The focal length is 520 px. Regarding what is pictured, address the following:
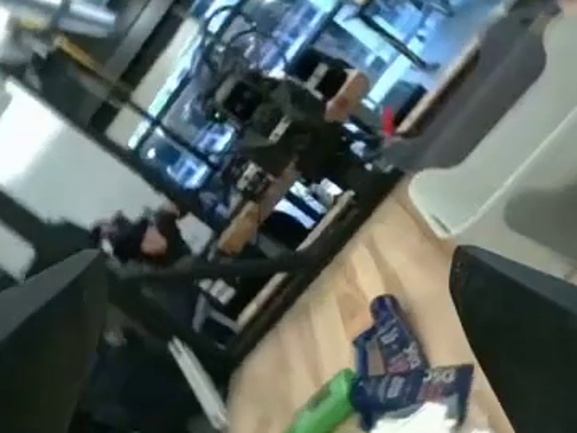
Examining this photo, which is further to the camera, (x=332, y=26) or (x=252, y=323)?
(x=332, y=26)

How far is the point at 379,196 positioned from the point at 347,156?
74 millimetres

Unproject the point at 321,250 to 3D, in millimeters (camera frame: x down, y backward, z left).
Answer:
(50, -785, -46)

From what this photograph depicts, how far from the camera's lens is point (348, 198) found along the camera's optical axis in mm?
800

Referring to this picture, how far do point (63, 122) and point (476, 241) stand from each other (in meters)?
3.329

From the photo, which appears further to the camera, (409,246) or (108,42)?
(108,42)

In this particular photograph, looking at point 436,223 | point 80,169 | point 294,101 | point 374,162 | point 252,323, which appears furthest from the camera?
point 80,169

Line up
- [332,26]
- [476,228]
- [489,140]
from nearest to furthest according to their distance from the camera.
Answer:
1. [476,228]
2. [489,140]
3. [332,26]

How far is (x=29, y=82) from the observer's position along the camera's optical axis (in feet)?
9.822

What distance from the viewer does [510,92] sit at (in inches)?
18.24

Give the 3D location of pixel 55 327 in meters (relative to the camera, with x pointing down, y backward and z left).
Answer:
(0.018, -0.080, 0.037)

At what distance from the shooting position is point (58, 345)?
0.081m

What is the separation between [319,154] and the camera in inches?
29.23

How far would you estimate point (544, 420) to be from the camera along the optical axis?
0.090 m

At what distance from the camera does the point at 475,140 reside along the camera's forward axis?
47.4 cm

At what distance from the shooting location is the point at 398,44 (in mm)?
4238

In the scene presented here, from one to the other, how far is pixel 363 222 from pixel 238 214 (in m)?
1.131

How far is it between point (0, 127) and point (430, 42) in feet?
10.808

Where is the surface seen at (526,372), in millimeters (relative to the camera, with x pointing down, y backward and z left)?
(26, -94, -40)

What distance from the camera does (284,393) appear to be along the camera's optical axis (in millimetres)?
629

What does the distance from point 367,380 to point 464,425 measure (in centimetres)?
11.0

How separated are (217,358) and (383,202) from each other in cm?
35.3

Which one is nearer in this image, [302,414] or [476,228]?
[476,228]
